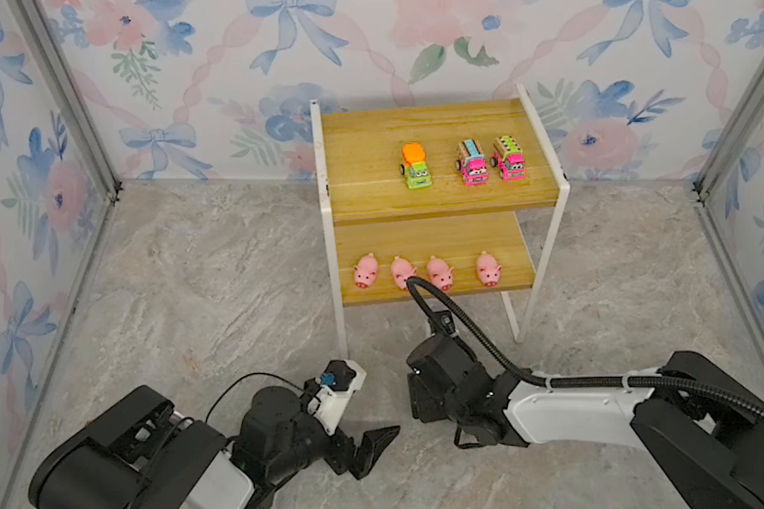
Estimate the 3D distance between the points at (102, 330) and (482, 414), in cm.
65.6
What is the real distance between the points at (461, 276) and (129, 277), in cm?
59.2
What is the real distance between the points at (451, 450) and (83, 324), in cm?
63.4
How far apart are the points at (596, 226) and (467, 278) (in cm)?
40.7
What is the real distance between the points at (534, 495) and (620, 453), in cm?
14.4
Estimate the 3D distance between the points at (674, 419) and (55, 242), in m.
0.994
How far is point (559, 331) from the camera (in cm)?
102.2
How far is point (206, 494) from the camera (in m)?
0.598
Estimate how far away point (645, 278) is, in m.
1.090
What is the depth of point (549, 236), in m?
0.795
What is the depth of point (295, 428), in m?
0.735
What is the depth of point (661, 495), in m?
0.864
